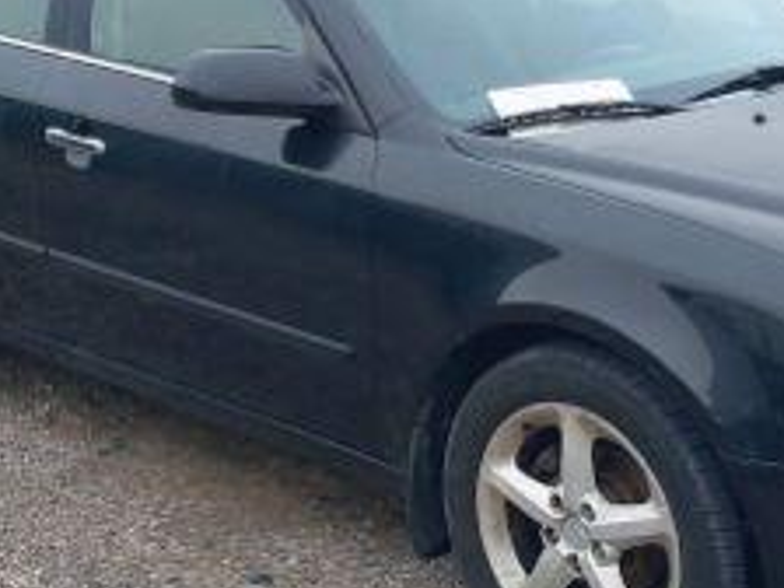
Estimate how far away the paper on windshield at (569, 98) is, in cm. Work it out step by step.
Opposite edges: (488, 104), (629, 87)
Real size ≈ 30.3 cm
Apparent size = √((629 - 488)² + (104 - 87)²) = 142 px
Focal length ≈ 1810 px
Depth = focal length × real size / apparent size = 1810 × 30.3 / 142 = 386.2 cm
